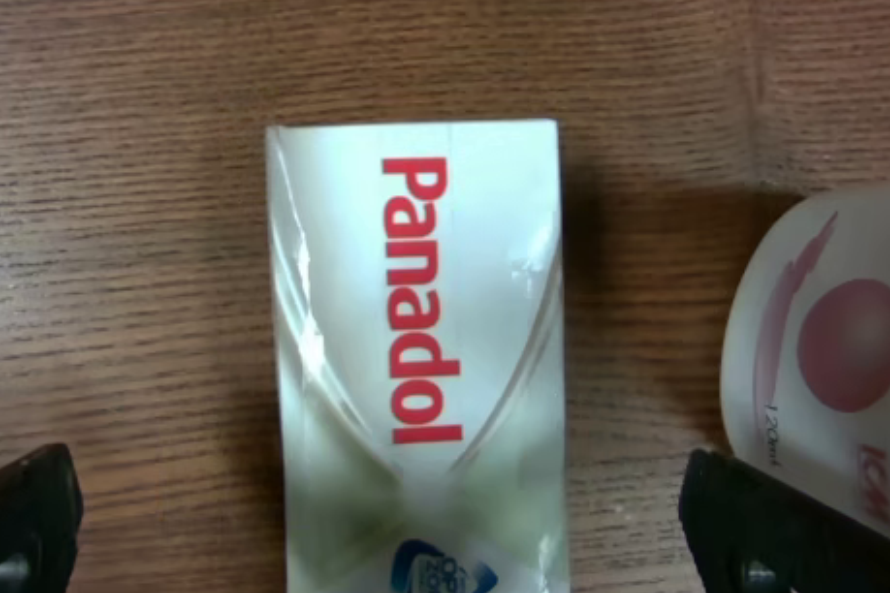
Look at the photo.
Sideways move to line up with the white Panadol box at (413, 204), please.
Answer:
Right 3 mm.
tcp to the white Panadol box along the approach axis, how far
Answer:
30 mm.
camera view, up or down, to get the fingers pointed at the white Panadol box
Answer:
Up.
